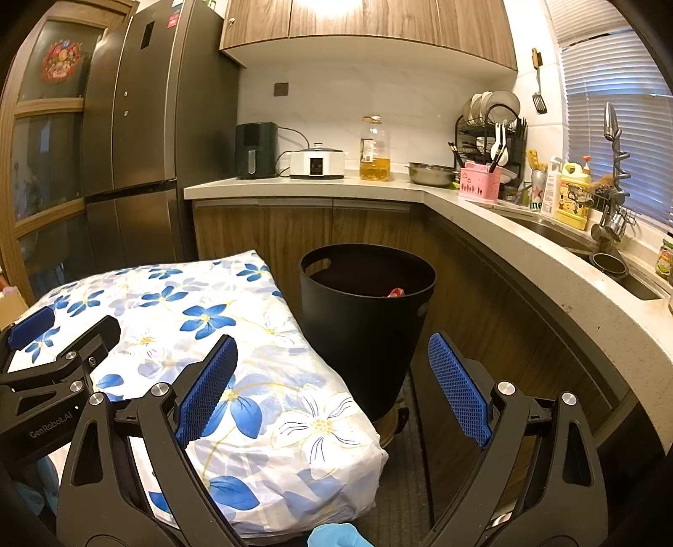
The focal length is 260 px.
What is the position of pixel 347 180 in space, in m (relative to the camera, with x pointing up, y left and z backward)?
(0.388, -0.062, -1.091)

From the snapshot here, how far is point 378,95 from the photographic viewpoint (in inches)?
48.02

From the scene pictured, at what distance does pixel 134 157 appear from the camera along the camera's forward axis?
2.484ft

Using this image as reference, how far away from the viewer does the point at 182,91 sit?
2.433 ft

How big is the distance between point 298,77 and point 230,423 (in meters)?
1.621

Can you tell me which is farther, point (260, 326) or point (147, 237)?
point (147, 237)

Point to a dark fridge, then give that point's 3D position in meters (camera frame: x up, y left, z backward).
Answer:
(135,126), at (0.589, 0.828, -0.703)

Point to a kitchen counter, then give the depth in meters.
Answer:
[505, 227], 0.367 meters

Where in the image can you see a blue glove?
(337, 537)

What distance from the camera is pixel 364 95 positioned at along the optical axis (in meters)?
1.226

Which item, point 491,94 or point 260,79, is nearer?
point 491,94

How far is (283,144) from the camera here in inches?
53.31

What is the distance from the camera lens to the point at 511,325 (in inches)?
13.79

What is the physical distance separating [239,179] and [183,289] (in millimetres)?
962

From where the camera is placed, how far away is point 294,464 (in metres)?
0.182

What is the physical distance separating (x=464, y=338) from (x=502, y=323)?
166 mm

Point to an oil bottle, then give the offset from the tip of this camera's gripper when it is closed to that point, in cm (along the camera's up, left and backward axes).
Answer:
[374, 150], offset (61.3, -20.4, -102.2)

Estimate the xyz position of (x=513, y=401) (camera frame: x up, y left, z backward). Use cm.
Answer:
(-4.5, -6.1, -6.2)

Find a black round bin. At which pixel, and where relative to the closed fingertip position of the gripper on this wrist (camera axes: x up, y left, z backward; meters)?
[366,324], offset (-0.039, -0.043, -0.202)

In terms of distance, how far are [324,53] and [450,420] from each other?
5.557 feet

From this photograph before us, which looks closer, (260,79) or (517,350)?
(517,350)

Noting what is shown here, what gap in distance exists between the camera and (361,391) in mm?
397

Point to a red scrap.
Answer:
(396, 293)
